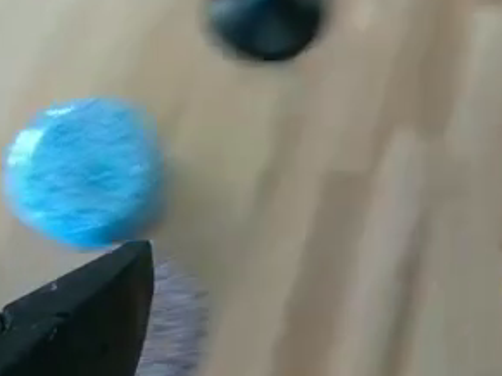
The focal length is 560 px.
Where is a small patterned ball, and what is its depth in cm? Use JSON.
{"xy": [83, 161], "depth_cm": 22.8}
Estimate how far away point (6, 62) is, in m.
0.29
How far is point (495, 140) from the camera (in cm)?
43.4
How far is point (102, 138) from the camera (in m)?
0.23
